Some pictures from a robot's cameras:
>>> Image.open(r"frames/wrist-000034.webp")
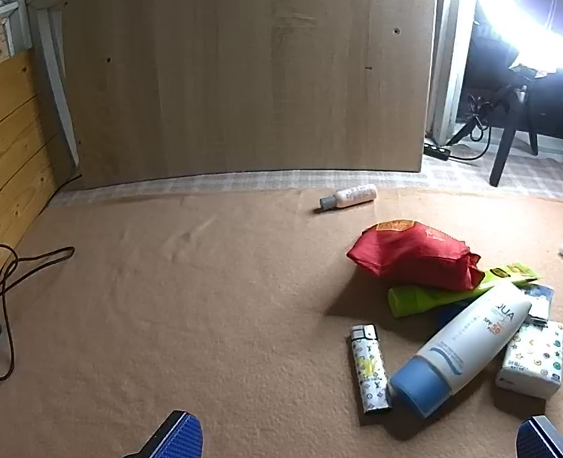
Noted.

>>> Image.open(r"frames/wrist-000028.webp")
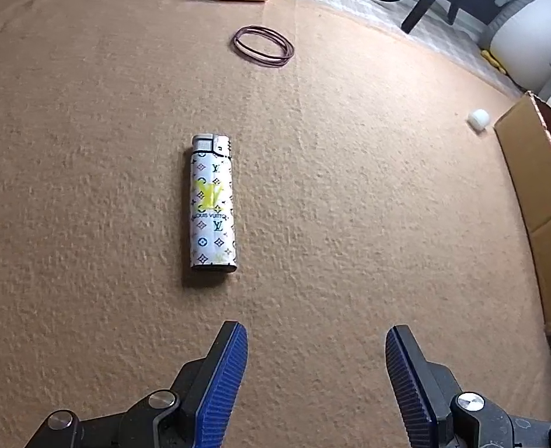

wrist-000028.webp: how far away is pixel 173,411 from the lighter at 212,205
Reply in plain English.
The vector from the lighter at 212,205 to pixel 173,411 has a length of 12.6 centimeters.

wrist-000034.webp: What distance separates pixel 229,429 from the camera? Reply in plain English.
The distance from the camera to pixel 229,429 is 27.1 centimeters.

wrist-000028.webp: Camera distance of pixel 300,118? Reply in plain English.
Along the camera's viewing axis, pixel 300,118 is 25.6 centimeters out.

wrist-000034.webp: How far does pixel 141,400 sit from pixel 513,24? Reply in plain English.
Measured in 3D, the distance from pixel 513,24 to pixel 141,400 is 65.2 centimeters.

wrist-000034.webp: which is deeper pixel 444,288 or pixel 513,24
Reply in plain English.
Of the two, pixel 444,288 and pixel 513,24, the farther is pixel 513,24.

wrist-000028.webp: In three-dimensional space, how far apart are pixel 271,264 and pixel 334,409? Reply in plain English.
Between pixel 271,264 and pixel 334,409, the distance is 8.5 centimeters.

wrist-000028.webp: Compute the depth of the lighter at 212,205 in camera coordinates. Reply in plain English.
The distance from the camera to the lighter at 212,205 is 18.8 centimeters.

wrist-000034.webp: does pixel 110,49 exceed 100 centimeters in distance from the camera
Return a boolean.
false

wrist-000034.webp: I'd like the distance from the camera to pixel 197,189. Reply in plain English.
The image puts pixel 197,189 at a depth of 56.3 centimeters.

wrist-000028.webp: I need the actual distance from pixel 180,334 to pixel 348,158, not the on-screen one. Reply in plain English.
The estimated distance from pixel 348,158 to pixel 180,334 is 16.6 centimeters.

